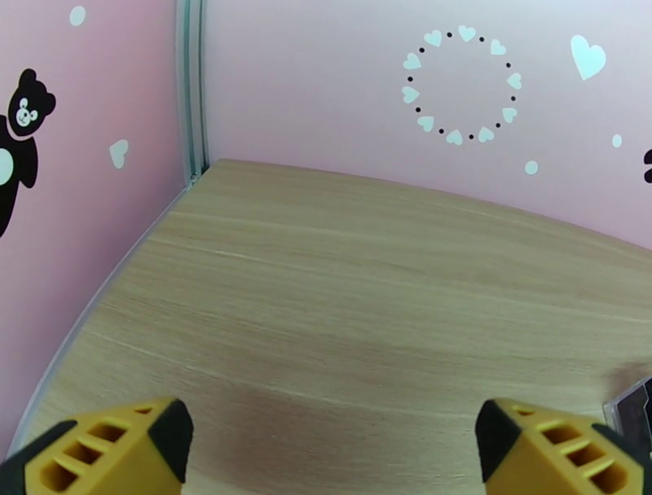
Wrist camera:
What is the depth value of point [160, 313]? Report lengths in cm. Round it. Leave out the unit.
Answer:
26
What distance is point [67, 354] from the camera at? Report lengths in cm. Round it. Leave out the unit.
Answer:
21
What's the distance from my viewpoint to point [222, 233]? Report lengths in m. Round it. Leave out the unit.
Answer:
0.35
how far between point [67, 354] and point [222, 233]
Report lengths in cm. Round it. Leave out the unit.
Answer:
21
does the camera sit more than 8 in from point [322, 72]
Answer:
Yes.
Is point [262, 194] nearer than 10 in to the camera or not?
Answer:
No.
